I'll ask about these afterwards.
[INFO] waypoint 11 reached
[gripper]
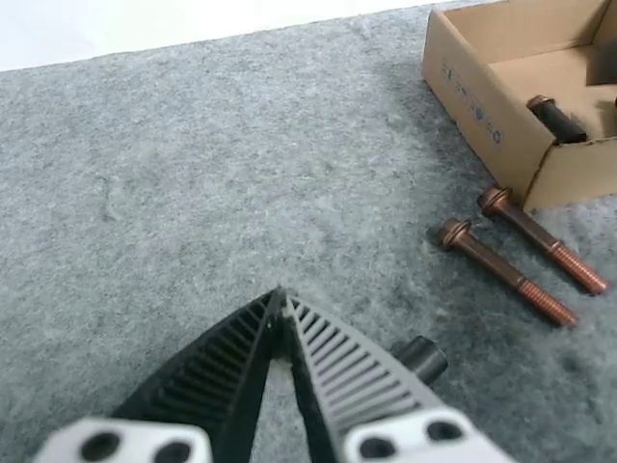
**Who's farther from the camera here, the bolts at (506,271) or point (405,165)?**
point (405,165)

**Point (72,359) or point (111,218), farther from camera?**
point (111,218)

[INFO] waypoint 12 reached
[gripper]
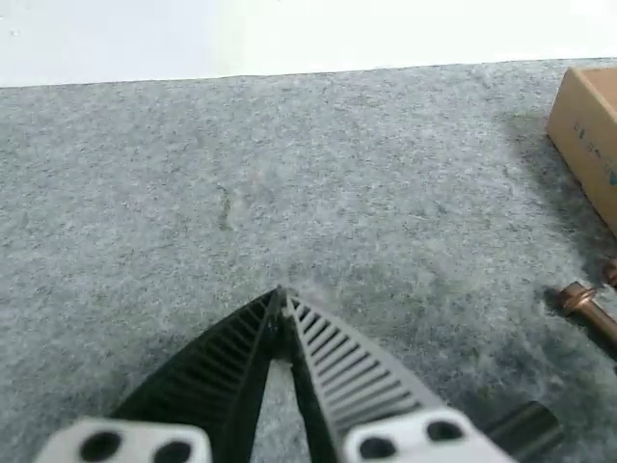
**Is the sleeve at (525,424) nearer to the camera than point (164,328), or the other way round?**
sleeve at (525,424)

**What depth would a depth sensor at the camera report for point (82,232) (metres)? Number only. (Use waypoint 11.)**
0.270

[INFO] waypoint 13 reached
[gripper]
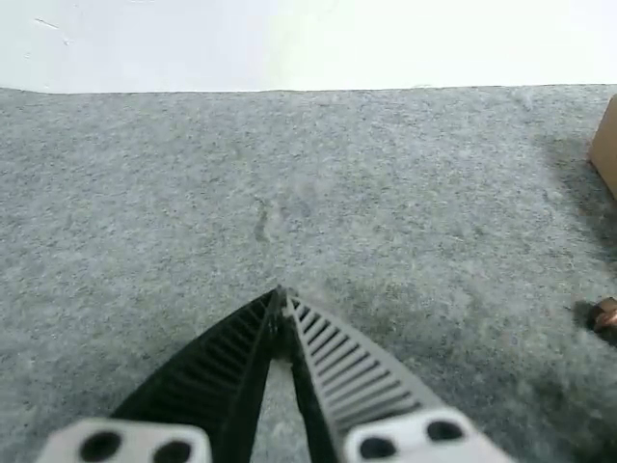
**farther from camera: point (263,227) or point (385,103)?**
point (385,103)

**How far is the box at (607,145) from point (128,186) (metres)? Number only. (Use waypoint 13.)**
0.364

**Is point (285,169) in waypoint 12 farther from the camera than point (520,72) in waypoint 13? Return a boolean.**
False

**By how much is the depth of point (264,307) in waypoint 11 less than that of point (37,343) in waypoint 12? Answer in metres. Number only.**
0.113

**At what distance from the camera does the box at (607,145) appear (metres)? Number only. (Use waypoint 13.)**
0.308

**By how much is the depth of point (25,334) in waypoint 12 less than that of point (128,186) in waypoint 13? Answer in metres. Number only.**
0.113

